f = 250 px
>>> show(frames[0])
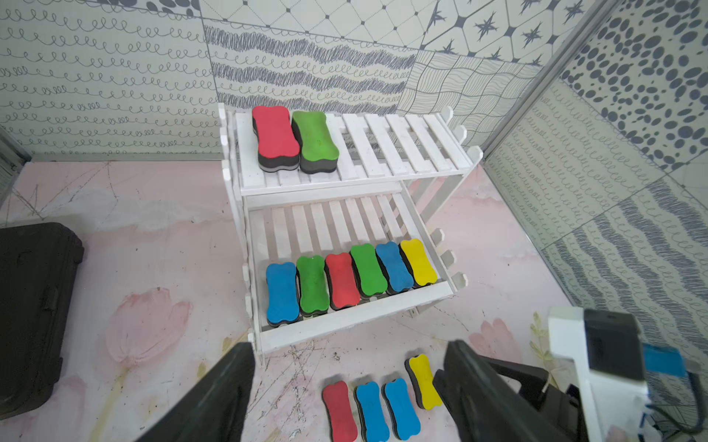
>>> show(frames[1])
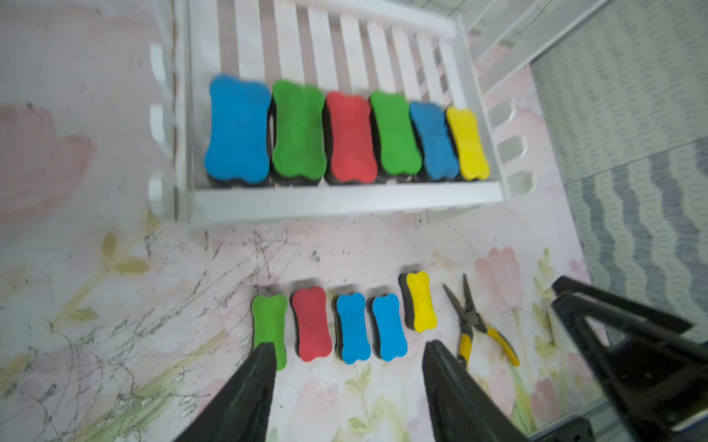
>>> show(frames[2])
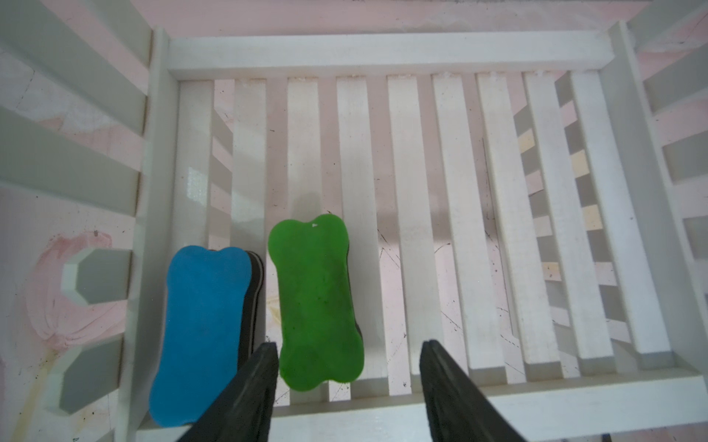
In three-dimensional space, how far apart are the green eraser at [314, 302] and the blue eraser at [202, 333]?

0.051 m.

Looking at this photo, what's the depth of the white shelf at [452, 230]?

0.142 m.

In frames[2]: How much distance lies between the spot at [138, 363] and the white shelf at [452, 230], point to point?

0.165 m.

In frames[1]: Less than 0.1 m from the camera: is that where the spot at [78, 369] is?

No.

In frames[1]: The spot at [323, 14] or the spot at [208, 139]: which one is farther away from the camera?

The spot at [323, 14].

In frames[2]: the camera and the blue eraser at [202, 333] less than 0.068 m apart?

No.

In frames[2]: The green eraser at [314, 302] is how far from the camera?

0.112 m.

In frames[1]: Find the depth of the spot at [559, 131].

0.628 m.

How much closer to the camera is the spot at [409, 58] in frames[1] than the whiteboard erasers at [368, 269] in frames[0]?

0.086 m.

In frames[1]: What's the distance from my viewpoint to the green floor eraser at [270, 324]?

0.261 m.

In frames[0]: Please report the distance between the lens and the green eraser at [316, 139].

0.249 m.

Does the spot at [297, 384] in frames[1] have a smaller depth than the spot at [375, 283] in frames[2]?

No.

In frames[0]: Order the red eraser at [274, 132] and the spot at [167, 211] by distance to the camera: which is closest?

The red eraser at [274, 132].

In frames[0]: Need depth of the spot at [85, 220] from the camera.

0.448 m.

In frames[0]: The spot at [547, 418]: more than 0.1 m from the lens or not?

Yes.

